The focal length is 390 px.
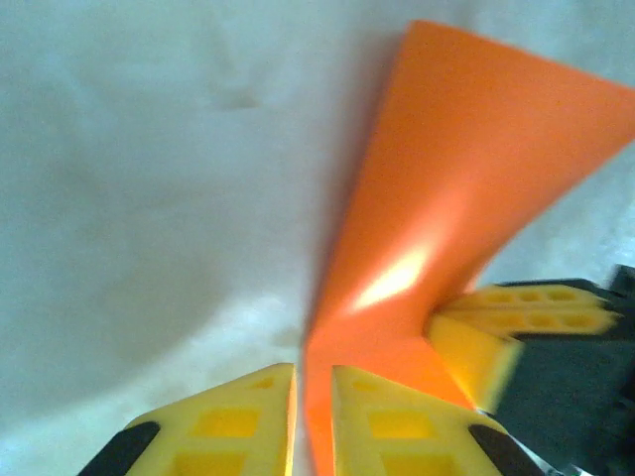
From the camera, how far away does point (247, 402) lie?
2.79 inches

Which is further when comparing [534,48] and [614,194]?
[614,194]

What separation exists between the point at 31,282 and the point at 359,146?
0.087m

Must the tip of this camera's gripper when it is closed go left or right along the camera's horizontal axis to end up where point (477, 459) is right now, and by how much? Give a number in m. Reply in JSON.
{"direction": "right", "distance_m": 0.023}

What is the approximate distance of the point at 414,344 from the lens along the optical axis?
0.167 m

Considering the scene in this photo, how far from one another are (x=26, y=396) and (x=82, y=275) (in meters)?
0.028

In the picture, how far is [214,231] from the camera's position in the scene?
0.095m

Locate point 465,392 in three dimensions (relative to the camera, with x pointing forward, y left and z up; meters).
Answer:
(0.153, -0.061, -0.059)

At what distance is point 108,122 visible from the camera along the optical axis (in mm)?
74

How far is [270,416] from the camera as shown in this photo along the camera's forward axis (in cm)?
6.6

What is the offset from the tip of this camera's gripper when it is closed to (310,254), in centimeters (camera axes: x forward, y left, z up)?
(2.2, 0.1, 3.0)

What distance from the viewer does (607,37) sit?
190mm

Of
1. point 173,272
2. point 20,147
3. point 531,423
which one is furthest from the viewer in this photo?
point 531,423

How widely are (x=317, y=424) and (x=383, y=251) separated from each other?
69 millimetres

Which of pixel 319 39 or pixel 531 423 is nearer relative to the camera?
pixel 319 39

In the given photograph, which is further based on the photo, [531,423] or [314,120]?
[531,423]

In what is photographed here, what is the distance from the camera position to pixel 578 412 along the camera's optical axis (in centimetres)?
13.5

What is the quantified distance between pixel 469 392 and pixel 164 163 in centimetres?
13.8

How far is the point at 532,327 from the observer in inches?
5.55

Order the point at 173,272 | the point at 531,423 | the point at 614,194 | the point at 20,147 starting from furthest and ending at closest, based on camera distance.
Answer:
the point at 614,194, the point at 531,423, the point at 173,272, the point at 20,147

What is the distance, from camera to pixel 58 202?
7.3 centimetres

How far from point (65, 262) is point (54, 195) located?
0.044 feet

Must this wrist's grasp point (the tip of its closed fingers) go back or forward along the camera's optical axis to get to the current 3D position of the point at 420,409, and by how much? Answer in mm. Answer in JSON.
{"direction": "back", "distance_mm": 24}

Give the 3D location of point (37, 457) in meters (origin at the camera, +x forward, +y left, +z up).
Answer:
(0.085, 0.061, -0.048)

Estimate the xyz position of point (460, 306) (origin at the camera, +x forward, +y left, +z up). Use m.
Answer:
(0.165, -0.064, -0.028)

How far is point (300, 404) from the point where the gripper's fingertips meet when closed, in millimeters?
46

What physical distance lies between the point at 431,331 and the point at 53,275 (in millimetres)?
141
